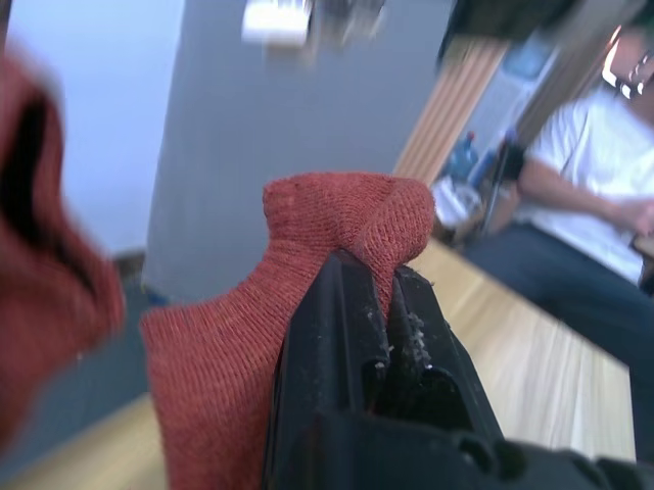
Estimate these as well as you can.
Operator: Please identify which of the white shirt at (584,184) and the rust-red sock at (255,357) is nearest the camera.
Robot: Between the white shirt at (584,184) and the rust-red sock at (255,357), the lens is nearest to the rust-red sock.
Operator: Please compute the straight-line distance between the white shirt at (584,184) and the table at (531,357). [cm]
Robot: A string stretched from the white shirt at (584,184) to the table at (531,357) would measure 83 cm.
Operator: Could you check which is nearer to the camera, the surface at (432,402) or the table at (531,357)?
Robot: Between the surface at (432,402) and the table at (531,357), the one that comes first in depth is the surface at (432,402).
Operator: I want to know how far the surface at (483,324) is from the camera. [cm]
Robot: The surface at (483,324) appears at a camera distance of 44 cm.
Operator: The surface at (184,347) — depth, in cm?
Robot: Along the camera's viewing axis, the surface at (184,347) is 9 cm out.
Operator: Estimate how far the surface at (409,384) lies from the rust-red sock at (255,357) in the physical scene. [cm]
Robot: The rust-red sock at (255,357) and the surface at (409,384) sit about 3 cm from each other.
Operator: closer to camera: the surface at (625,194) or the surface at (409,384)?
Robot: Of the surface at (625,194) and the surface at (409,384), nearest the camera position is the surface at (409,384).
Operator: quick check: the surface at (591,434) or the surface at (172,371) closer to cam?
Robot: Between the surface at (591,434) and the surface at (172,371), the one that comes first in depth is the surface at (172,371).
